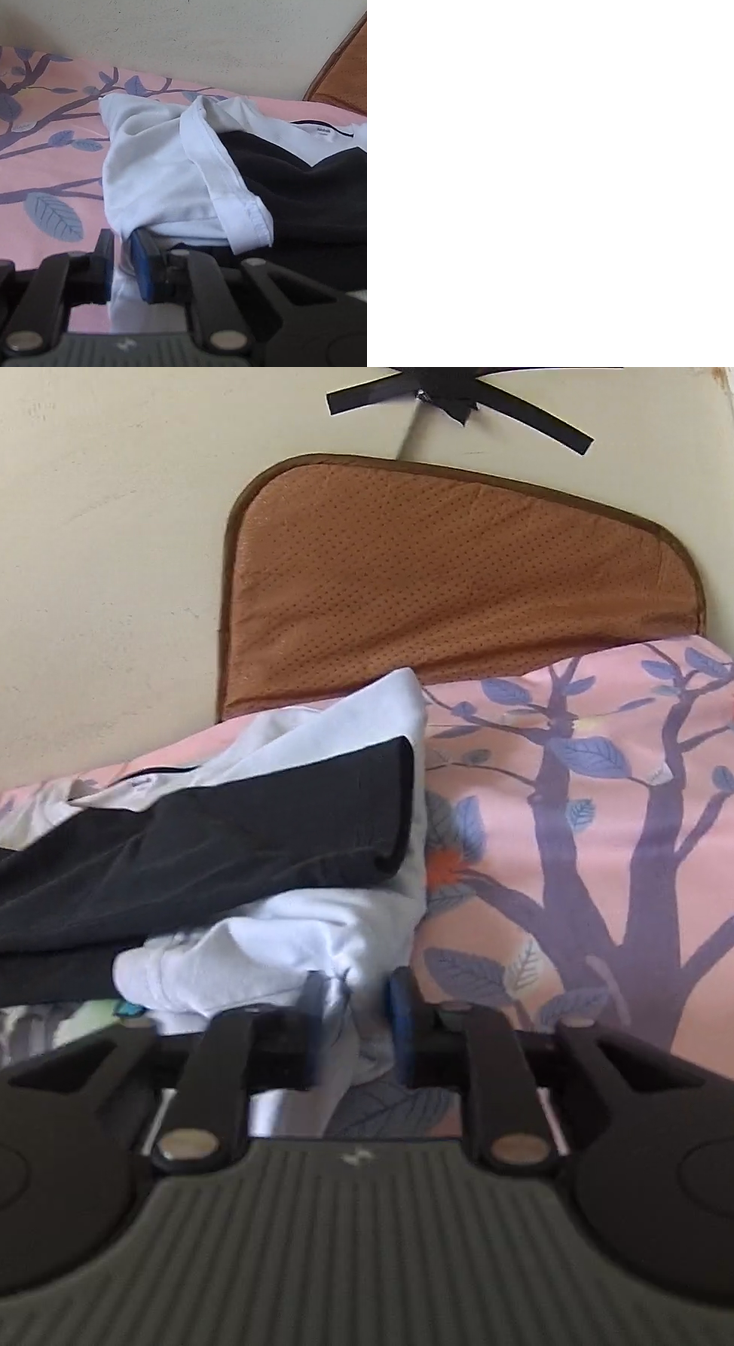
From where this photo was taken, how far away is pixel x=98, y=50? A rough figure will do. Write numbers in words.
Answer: fifteen inches
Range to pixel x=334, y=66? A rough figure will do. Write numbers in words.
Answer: seventeen inches
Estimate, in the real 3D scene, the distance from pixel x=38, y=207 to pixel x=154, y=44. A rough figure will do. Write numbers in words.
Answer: eleven inches
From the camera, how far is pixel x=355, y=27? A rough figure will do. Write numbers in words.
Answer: sixteen inches
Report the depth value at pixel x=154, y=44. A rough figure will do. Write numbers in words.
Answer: fifteen inches
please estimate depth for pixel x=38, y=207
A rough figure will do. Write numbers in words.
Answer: seven inches
